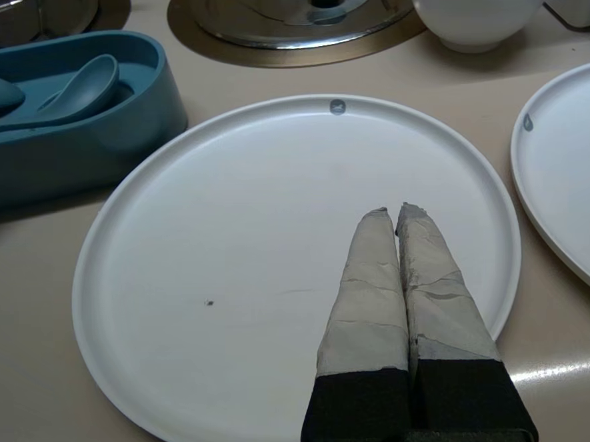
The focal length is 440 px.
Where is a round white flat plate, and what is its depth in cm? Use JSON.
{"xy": [215, 220], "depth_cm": 26.7}
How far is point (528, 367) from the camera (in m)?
0.202
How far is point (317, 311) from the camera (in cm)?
22.1
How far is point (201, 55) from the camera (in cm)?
39.1
